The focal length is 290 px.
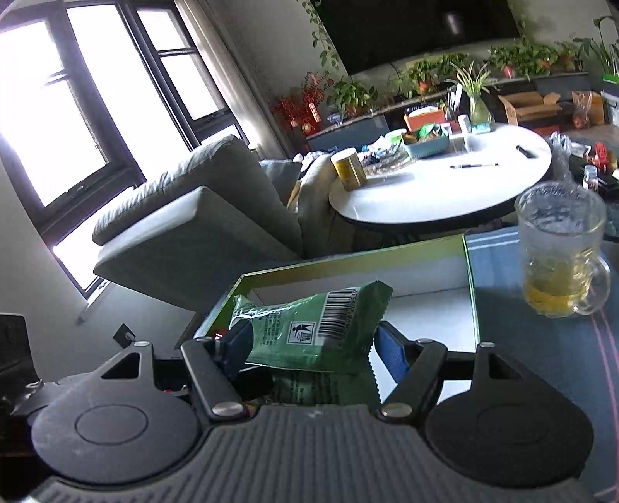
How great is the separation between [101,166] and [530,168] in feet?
5.660

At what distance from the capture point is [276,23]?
1.802m

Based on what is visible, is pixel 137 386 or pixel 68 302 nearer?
pixel 137 386

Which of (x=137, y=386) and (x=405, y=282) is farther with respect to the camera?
(x=405, y=282)

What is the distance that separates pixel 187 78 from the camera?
68.51 inches

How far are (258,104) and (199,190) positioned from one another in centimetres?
196.8

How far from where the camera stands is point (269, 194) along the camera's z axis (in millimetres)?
645

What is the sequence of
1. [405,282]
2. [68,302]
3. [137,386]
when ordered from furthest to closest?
[68,302] > [405,282] > [137,386]

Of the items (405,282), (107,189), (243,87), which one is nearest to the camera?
(405,282)

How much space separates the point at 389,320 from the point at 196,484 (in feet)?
0.916

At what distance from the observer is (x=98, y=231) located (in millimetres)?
678

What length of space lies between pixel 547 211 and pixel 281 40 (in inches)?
99.54

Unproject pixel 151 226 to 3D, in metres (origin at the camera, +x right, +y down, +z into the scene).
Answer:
(-0.340, -0.067, 0.541)

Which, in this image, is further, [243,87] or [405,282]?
[243,87]

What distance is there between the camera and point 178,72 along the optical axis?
165.6cm

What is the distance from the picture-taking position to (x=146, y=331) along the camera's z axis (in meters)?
1.108

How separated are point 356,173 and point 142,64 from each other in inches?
68.19

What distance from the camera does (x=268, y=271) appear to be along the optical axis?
0.349 m

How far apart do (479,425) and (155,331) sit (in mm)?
1378

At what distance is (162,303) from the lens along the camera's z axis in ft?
4.047

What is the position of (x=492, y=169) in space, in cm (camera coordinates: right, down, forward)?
(47.0, -23.4, 62.1)

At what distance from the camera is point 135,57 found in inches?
51.44

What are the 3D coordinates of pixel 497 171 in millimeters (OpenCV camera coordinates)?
(473, -224, 603)
